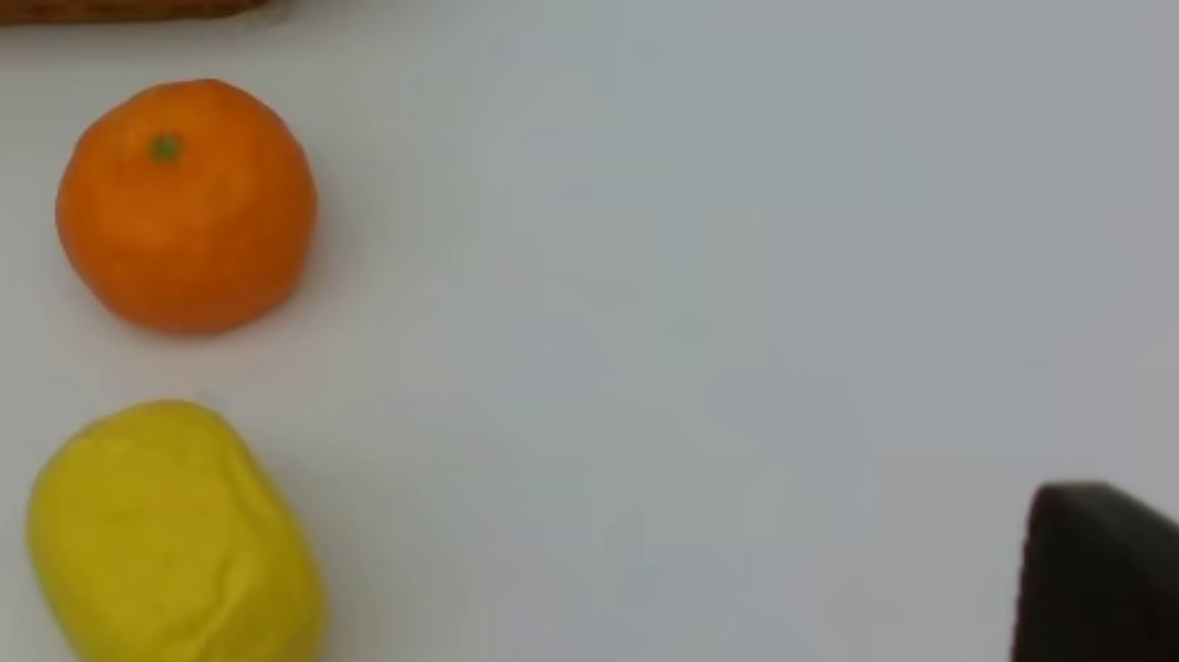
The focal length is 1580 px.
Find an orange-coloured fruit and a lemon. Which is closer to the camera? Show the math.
Orange-coloured fruit: at (190, 187), depth ~ 41.8 cm
Lemon: at (177, 571), depth ~ 34.6 cm
Depths: 34.6 < 41.8
Closer to the camera: lemon
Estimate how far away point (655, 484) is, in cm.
40.9
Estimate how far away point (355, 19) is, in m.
0.54
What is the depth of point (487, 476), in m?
0.41
